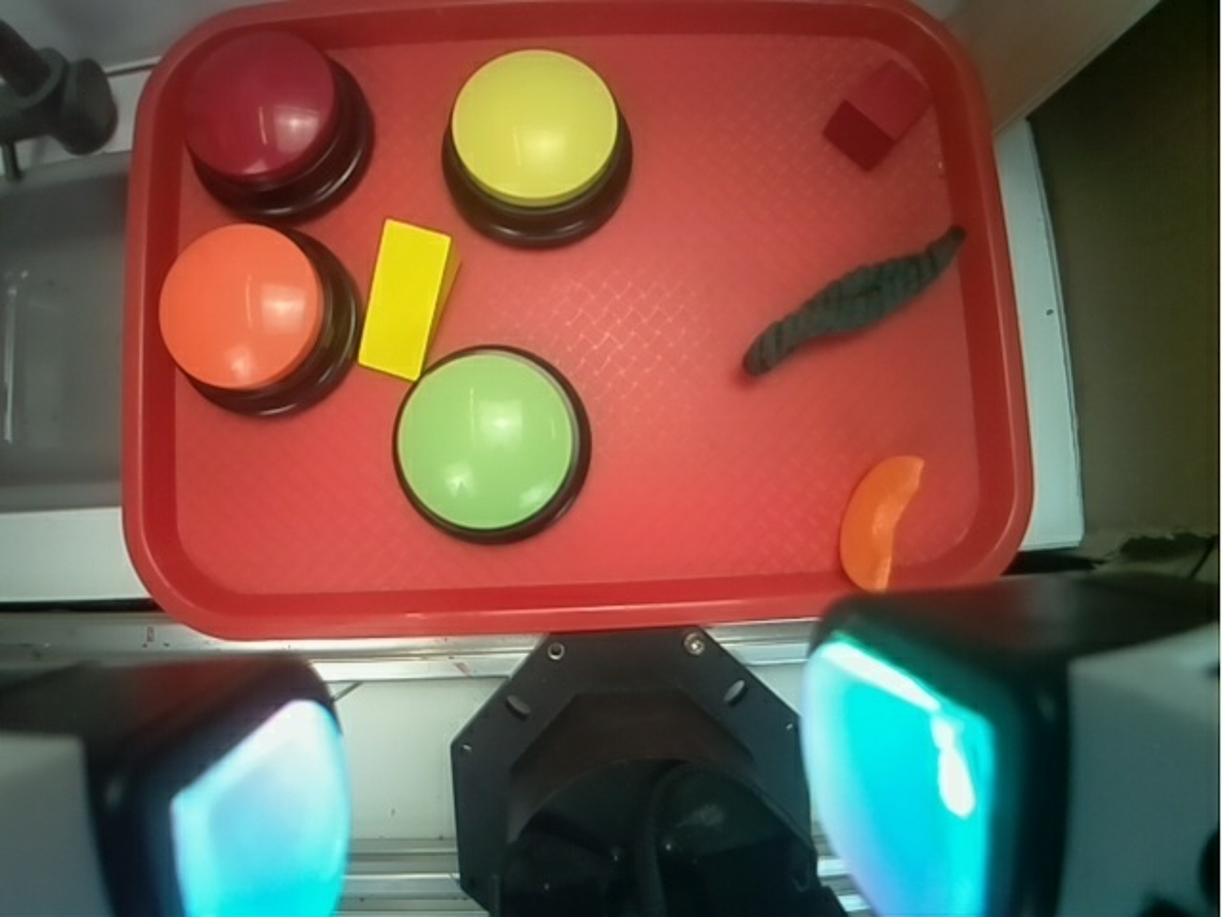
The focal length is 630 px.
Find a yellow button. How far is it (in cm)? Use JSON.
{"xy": [537, 130], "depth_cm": 27.8}
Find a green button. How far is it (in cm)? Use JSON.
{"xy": [487, 440], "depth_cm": 25.8}
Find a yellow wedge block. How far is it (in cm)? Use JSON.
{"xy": [409, 297], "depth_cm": 28.6}
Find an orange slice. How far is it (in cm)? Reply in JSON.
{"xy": [881, 520], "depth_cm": 28.4}
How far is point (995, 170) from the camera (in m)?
0.29
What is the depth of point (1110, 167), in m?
0.27
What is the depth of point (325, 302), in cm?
27.1
